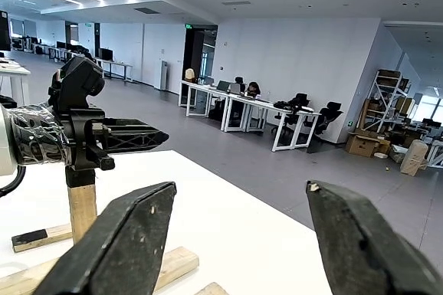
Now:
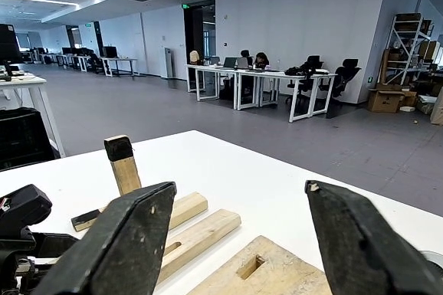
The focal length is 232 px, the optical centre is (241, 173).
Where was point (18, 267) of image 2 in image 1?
out of view
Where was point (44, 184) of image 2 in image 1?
out of view
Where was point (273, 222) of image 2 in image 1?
[231, 265]
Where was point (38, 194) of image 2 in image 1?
out of view
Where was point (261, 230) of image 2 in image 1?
[216, 275]
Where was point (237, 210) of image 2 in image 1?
[198, 247]
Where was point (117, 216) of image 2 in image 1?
on the gripper
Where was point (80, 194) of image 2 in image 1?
[32, 207]
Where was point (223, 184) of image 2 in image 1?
[189, 215]
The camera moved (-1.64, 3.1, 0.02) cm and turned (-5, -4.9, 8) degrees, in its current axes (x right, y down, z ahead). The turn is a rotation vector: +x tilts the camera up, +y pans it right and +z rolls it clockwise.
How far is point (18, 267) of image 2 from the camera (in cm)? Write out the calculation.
In image 1: out of view, so can't triangulate
Depth by eye ≈ 19.5 cm
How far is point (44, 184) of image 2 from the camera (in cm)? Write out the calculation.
In image 1: out of view, so can't triangulate
Depth by eye ≈ 46.3 cm
